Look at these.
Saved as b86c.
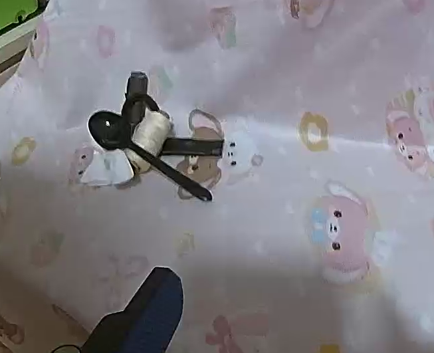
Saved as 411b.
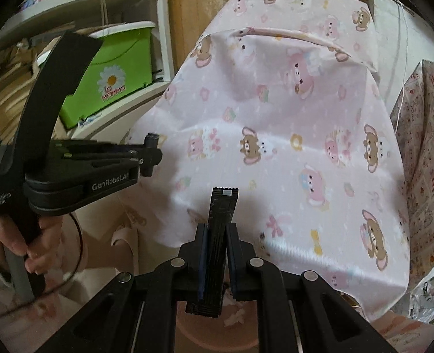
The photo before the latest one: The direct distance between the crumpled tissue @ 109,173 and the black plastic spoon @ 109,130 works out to 3.3 centimetres.
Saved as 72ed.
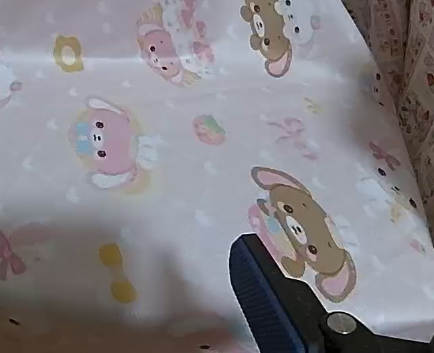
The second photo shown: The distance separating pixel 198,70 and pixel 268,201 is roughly 26.9 centimetres.
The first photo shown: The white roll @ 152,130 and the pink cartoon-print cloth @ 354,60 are 16.1 centimetres apart.
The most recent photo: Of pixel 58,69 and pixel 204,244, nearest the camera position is pixel 204,244.
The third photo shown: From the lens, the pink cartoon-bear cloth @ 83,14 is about 28.9 centimetres away.
